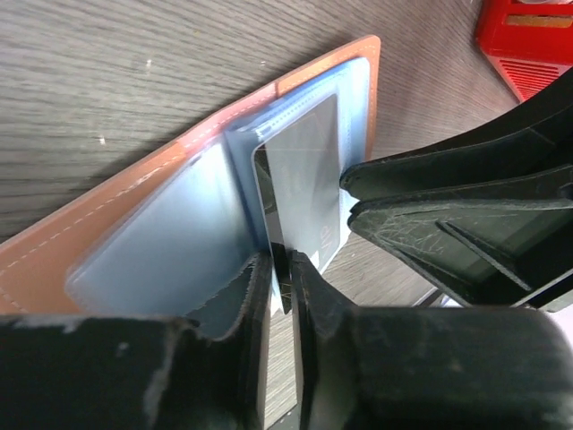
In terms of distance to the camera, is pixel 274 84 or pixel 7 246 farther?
pixel 274 84

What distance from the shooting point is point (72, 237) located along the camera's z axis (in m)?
0.09

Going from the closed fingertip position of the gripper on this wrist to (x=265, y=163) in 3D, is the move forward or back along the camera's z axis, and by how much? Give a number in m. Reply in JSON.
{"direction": "back", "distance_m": 0.029}

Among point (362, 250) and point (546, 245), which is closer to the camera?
point (546, 245)

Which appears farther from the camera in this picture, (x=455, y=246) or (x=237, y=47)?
(x=455, y=246)

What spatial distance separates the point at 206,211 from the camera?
0.383 feet

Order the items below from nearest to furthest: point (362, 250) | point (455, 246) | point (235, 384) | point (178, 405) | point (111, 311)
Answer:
point (178, 405) < point (235, 384) < point (111, 311) < point (455, 246) < point (362, 250)

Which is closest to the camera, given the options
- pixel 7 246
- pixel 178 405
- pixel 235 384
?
pixel 178 405

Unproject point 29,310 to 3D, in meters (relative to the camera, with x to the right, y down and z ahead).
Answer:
(-0.063, 0.023, 0.084)

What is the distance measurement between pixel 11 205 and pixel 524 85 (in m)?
0.42

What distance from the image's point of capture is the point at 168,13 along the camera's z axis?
0.09 m

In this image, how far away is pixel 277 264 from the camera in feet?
0.48

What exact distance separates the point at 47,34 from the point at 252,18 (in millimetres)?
61

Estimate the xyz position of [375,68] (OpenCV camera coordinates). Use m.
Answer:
(0.042, -0.071, 0.168)

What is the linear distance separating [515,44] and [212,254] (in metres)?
0.27

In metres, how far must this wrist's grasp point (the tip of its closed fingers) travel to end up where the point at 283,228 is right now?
0.01

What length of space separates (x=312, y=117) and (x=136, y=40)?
0.220 ft

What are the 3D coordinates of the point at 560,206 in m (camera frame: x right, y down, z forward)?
(0.096, -0.004, 0.123)

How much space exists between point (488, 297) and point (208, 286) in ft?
0.41

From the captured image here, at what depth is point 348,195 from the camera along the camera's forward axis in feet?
0.60

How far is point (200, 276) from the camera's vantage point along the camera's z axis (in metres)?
0.12

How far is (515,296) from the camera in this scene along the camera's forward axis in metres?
0.15

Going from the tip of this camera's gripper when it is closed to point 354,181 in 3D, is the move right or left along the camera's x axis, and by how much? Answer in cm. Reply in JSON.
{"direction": "right", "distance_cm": 3.6}

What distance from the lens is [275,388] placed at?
0.685 ft

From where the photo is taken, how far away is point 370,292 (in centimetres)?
28.2

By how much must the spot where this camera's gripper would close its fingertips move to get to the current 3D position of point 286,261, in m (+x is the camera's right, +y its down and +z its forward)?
(0.003, 0.001, 0.001)

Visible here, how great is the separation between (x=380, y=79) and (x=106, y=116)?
0.15 metres
